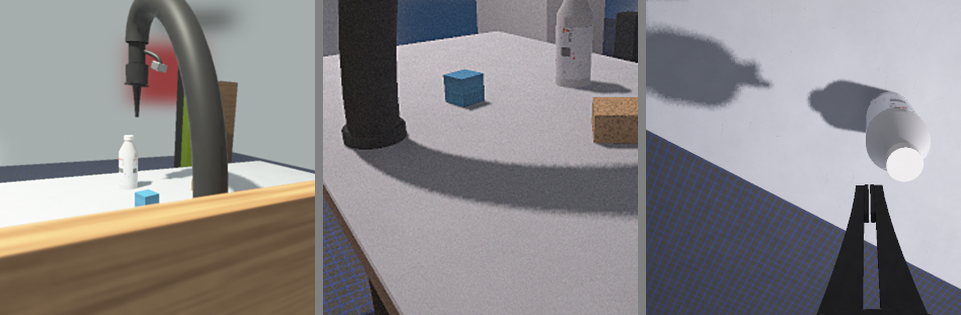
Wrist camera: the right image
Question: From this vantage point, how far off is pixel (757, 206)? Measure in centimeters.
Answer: 142.4 centimeters.

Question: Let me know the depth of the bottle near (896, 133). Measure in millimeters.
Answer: 232 millimeters.

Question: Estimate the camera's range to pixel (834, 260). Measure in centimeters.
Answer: 145.9 centimeters.

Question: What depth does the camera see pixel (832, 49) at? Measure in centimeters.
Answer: 35.8 centimeters.

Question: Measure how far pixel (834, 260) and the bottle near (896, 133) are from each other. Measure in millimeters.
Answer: 1350 millimeters.

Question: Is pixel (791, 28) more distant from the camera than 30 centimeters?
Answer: Yes.

